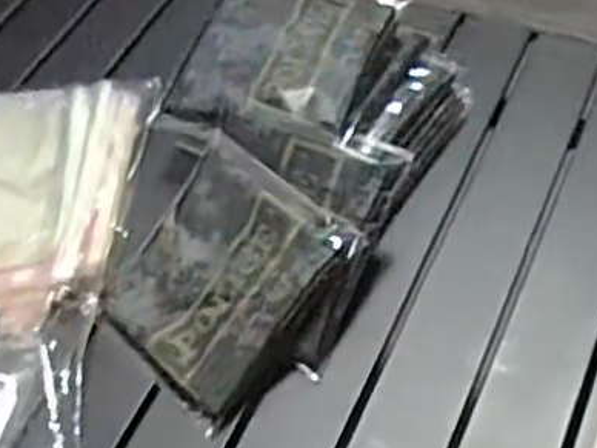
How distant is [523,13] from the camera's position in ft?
4.442

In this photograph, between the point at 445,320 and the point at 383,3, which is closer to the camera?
the point at 445,320

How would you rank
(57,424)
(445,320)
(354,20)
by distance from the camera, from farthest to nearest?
(354,20)
(445,320)
(57,424)

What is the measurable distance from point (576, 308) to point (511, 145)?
0.135m

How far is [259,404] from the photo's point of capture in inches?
19.56

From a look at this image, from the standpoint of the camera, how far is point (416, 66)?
1.916 ft

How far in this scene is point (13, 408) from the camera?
49.8 centimetres

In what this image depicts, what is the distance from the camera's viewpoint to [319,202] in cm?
51.2

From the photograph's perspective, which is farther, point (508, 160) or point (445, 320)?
point (508, 160)

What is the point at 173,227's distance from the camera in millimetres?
547

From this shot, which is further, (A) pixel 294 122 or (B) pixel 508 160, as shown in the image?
(B) pixel 508 160

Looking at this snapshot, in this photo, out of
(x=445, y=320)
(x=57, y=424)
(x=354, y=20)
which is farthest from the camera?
(x=354, y=20)

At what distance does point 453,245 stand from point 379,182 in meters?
0.082

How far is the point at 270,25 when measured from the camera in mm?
599

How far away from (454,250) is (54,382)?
254mm

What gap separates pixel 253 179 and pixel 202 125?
67mm

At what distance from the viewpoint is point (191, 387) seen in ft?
1.633

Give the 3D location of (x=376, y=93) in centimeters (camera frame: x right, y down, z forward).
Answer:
(5.0, -8.3, 55.8)

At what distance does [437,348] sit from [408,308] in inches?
1.30

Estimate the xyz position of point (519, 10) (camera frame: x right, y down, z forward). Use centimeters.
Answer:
(34.5, -33.4, 135.7)

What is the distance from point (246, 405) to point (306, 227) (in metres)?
0.108

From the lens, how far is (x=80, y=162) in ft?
1.986

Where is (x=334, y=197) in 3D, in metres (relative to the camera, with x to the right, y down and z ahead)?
(0.021, -0.015, 0.508)
